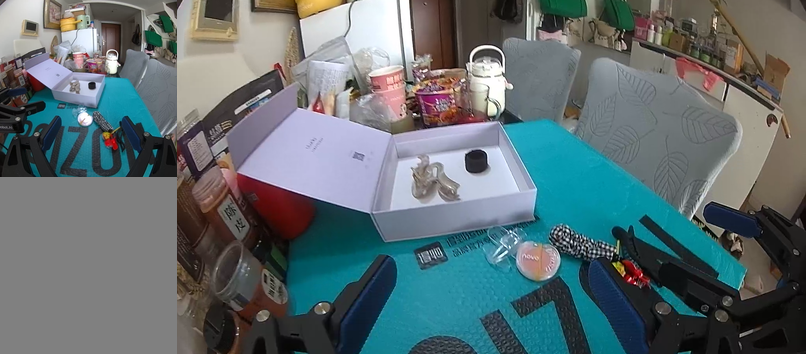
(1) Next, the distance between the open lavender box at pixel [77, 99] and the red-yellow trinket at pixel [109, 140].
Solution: roughly 0.216 m
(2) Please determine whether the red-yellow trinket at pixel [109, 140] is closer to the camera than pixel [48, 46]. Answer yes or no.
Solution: yes
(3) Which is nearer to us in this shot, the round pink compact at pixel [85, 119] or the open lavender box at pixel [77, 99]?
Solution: the round pink compact
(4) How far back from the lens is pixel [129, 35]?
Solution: roughly 2.432 m
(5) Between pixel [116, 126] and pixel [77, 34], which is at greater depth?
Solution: pixel [77, 34]
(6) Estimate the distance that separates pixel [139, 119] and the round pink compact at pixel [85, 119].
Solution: roughly 0.207 m
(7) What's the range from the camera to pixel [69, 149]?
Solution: roughly 0.198 m
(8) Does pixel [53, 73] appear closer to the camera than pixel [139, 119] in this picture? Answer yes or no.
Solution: no
